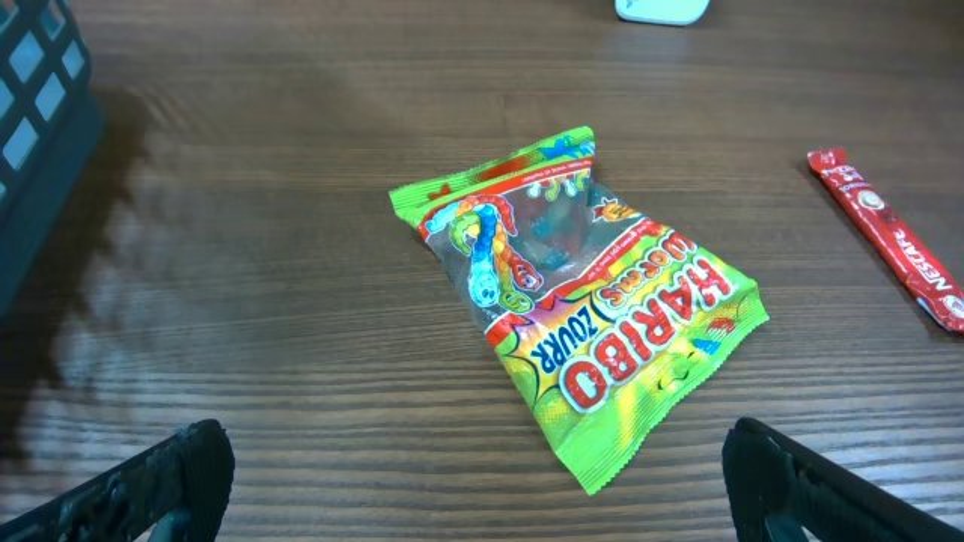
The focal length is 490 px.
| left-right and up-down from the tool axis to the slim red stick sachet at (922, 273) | right by 28cm, down by 6cm |
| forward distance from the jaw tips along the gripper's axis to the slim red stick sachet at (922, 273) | 20cm |
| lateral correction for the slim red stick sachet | right by 28cm |
